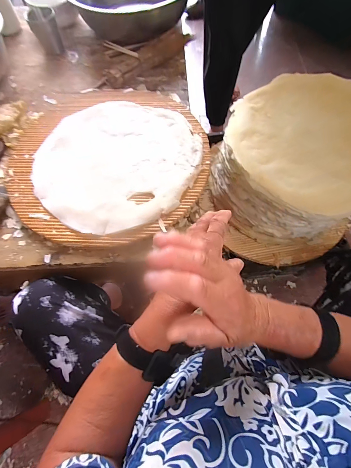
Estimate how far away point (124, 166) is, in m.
0.51
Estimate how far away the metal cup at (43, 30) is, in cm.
68.5
